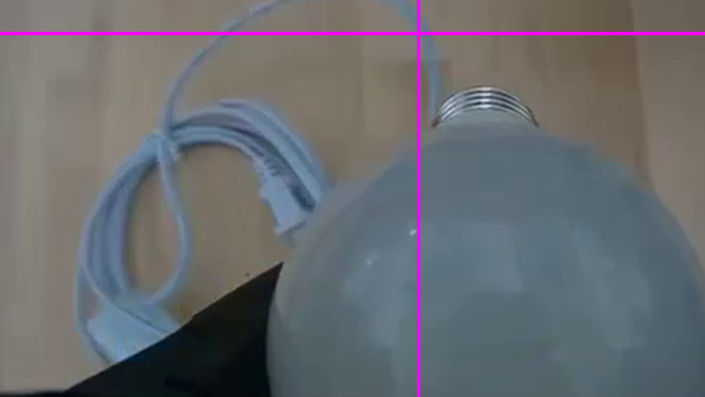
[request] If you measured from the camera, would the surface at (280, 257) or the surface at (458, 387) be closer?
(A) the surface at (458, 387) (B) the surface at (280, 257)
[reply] A
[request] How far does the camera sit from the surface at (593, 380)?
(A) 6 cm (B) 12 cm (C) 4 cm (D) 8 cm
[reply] A
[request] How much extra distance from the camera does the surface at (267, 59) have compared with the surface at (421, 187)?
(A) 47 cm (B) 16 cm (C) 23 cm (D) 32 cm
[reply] C
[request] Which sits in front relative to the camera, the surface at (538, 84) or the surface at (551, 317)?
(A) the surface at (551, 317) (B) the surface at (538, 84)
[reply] A
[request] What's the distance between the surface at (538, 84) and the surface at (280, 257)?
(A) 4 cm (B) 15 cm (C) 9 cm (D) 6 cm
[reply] B
